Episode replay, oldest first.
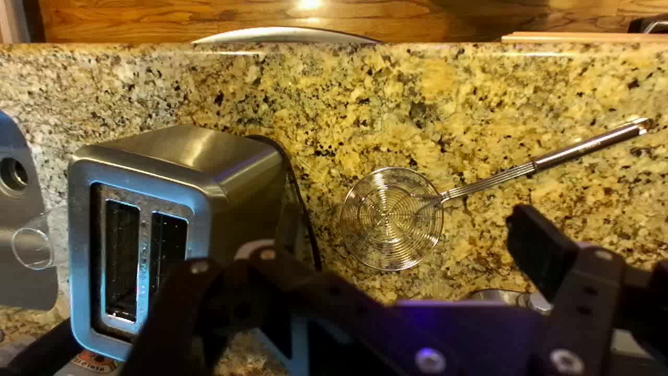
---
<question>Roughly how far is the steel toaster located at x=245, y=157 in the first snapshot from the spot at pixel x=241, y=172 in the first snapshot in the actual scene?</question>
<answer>Roughly 4.8 centimetres.</answer>
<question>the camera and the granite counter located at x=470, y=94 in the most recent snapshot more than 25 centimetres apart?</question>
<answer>Yes</answer>
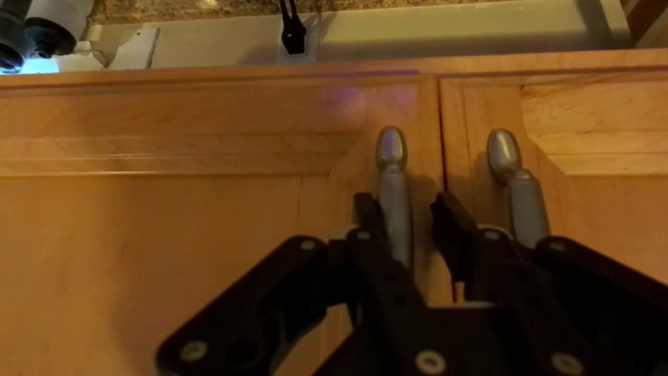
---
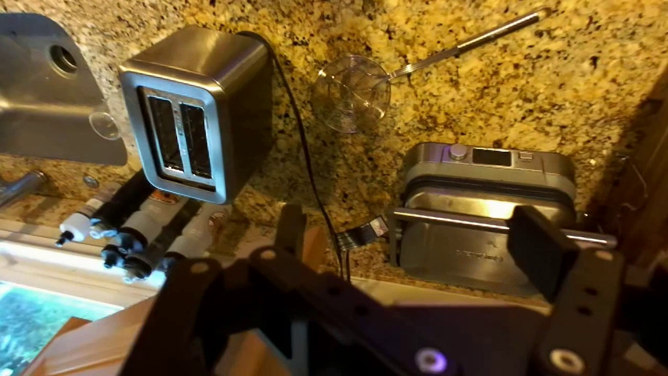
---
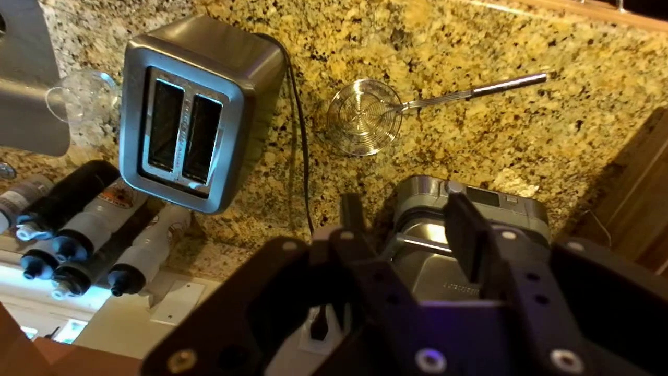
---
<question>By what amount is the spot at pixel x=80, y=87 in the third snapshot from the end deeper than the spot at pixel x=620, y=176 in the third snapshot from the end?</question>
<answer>I'd say 5.2 centimetres.</answer>
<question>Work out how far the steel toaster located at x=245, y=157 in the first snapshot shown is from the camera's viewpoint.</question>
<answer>Close to 49.3 centimetres.</answer>
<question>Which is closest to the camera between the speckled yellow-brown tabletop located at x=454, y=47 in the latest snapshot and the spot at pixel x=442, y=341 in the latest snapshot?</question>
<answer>The spot at pixel x=442, y=341 in the latest snapshot.</answer>
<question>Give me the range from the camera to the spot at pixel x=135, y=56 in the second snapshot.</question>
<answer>Maybe 70.3 centimetres.</answer>
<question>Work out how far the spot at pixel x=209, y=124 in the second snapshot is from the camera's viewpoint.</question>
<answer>20.8 centimetres or so.</answer>
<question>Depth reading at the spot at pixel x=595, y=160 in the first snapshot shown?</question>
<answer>It's roughly 48.8 centimetres from the lens.</answer>
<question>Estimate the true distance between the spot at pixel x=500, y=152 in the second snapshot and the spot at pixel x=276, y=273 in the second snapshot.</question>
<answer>Approximately 11.5 centimetres.</answer>
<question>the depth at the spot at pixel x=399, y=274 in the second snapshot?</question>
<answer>The depth is 9.9 centimetres.</answer>
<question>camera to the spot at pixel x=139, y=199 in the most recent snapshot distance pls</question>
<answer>Roughly 85.0 centimetres.</answer>
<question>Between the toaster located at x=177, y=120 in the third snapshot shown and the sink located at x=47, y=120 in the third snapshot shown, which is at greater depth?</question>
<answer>The sink.</answer>
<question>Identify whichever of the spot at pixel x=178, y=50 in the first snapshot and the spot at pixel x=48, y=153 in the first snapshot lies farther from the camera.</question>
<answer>I think the spot at pixel x=48, y=153 in the first snapshot.</answer>
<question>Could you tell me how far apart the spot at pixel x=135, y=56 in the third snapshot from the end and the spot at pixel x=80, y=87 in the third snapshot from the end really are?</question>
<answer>roughly 54.4 centimetres</answer>
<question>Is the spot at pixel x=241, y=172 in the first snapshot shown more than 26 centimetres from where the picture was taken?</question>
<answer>Yes</answer>
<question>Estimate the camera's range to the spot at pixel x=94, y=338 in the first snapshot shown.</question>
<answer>It's about 45.9 centimetres away.</answer>
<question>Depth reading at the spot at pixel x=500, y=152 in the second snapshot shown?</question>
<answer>About 16.8 centimetres from the camera.</answer>
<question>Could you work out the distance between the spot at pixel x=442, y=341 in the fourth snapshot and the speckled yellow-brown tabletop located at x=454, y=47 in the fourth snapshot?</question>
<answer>65.3 centimetres or so.</answer>
